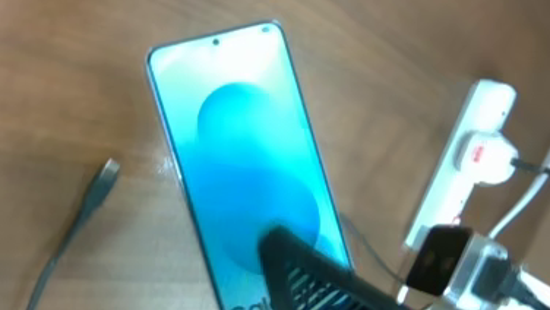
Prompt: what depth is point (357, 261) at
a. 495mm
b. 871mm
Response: a

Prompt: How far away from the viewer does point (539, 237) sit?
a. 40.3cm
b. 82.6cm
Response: b

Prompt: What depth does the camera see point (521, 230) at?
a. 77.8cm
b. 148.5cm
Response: a

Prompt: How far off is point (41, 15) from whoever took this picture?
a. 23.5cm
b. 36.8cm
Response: a

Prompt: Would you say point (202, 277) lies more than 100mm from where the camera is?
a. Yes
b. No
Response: a

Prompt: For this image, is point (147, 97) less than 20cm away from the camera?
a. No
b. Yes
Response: a

